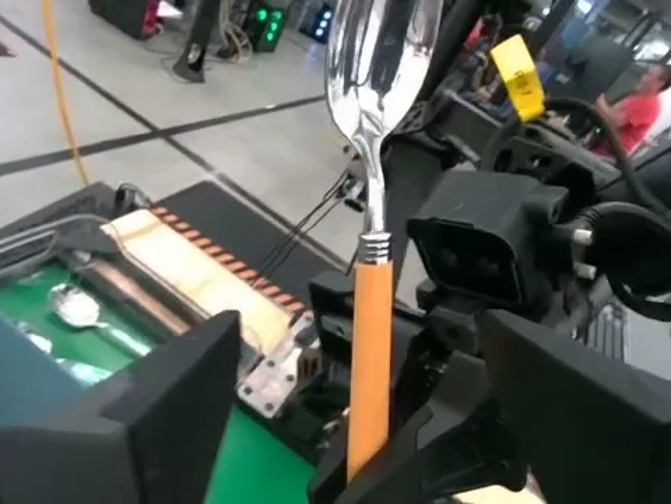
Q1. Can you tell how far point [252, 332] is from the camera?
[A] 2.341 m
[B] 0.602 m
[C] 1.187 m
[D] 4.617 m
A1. [B] 0.602 m

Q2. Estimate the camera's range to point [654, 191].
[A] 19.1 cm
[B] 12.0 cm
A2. [A] 19.1 cm

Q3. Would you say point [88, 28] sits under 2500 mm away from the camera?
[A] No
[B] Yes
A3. [A] No

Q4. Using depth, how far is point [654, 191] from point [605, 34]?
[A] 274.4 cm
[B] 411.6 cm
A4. [B] 411.6 cm

